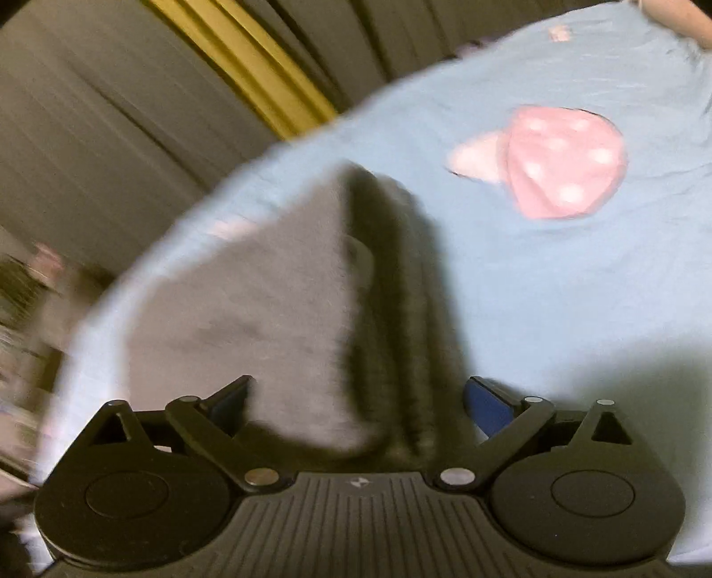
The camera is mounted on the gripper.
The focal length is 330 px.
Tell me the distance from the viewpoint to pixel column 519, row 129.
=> Roughly 0.220 meters.
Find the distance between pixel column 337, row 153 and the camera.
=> Roughly 0.371 meters.
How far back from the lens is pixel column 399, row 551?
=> Roughly 0.039 meters.
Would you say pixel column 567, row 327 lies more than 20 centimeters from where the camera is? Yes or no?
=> No.
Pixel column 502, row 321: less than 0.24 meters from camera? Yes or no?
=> Yes.
